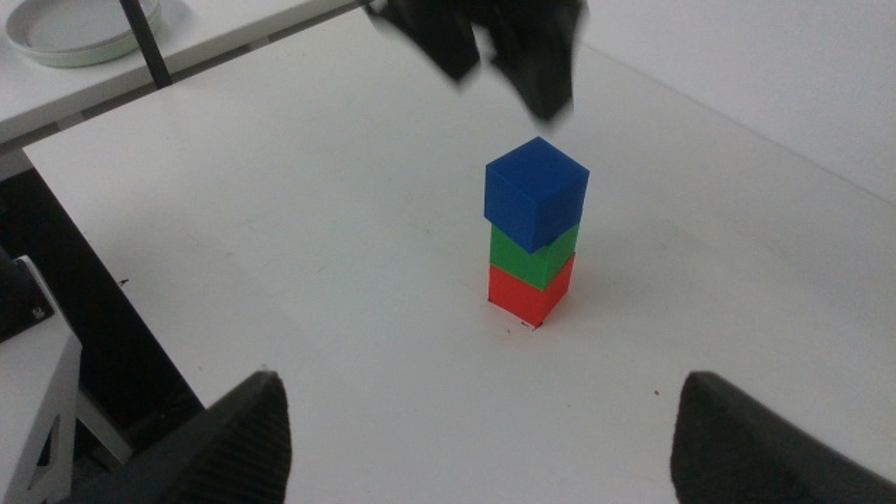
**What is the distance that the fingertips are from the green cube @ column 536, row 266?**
roughly 35.4 cm

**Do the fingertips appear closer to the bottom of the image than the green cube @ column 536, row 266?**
yes

